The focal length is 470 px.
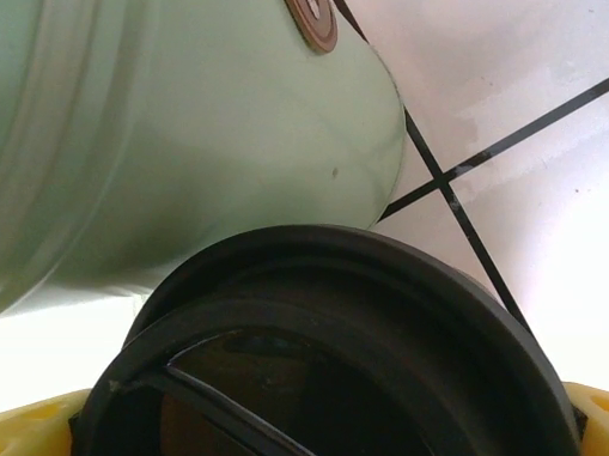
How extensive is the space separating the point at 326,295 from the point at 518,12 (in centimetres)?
14.7

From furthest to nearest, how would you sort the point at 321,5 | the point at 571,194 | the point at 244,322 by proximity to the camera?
the point at 571,194 → the point at 321,5 → the point at 244,322

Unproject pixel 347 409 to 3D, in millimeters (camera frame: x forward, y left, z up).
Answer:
(65, -6, -25)

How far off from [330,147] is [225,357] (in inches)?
2.50

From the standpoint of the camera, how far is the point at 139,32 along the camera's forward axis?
0.061 metres

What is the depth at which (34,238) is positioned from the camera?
62 millimetres

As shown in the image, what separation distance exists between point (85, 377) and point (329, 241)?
0.537ft

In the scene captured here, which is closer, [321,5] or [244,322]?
[244,322]

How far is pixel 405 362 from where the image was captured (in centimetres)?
6.2

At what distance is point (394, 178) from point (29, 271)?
0.435 feet

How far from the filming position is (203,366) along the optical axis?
0.242 feet

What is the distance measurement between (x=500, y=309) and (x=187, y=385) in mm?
50

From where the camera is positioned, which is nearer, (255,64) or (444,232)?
(255,64)

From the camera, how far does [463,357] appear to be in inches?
2.67

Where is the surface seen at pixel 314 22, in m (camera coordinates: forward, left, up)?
(0.104, -0.002, 0.045)

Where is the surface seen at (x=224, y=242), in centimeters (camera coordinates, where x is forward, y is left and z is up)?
(8.3, 1.4, -0.3)

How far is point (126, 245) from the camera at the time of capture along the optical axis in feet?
0.253

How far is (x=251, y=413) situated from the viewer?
0.070 m

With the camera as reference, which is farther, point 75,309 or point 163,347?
point 75,309

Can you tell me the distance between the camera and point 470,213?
17.2 centimetres

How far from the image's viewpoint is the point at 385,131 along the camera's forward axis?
0.517 feet

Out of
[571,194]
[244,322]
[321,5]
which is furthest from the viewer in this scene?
[571,194]
